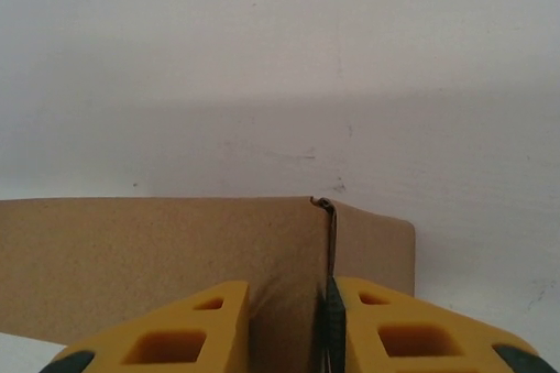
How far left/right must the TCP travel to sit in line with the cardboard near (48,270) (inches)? 3.0 inches left
